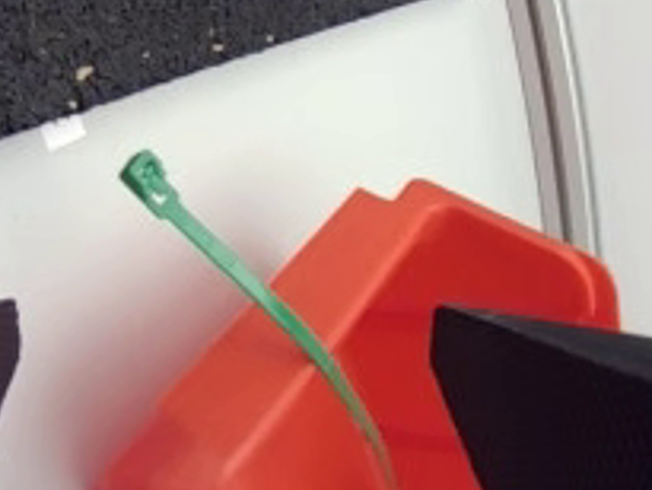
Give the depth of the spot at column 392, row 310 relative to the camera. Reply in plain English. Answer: From where the picture was taken, the spot at column 392, row 310 is about 10.9 in away.
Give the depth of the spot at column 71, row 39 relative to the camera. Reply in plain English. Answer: From where the picture was taken, the spot at column 71, row 39 is about 7.2 in away.
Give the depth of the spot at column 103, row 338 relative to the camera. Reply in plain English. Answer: From where the picture was taken, the spot at column 103, row 338 is about 8.4 in away.
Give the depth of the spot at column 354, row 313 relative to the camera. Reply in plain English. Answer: From where the picture was taken, the spot at column 354, row 313 is about 7.8 in away.
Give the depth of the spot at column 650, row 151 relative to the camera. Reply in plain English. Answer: From where the picture was taken, the spot at column 650, row 151 is about 20.9 in away.
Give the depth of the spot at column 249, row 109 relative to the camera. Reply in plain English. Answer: From where the picture was taken, the spot at column 249, row 109 is about 10.5 in away.
